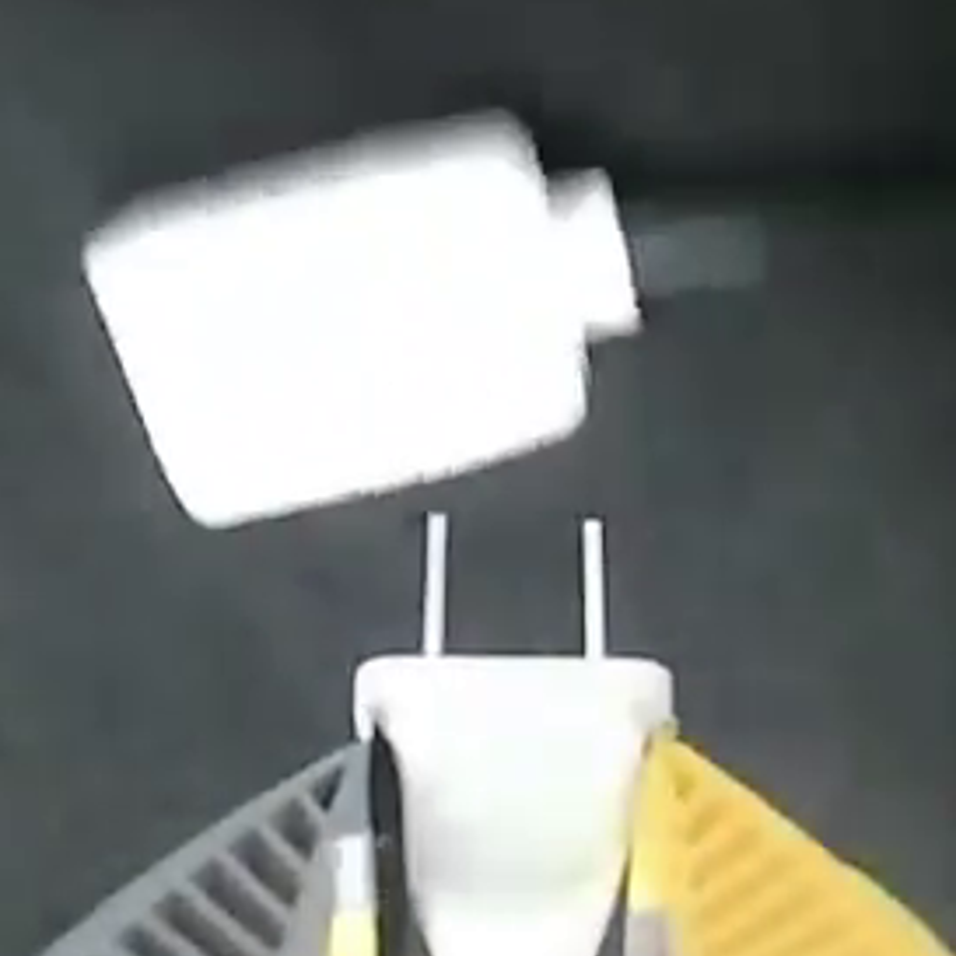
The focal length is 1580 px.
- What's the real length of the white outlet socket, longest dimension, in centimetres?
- The maximum extent of the white outlet socket is roughly 6.0 centimeters.
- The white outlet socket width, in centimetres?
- The white outlet socket measures 4.1 centimeters across.
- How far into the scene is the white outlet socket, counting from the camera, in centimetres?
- In this image, the depth of the white outlet socket is roughly 18.0 centimeters.
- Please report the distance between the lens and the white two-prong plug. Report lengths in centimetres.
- Seen from the camera, the white two-prong plug lies at a depth of 12.7 centimeters.
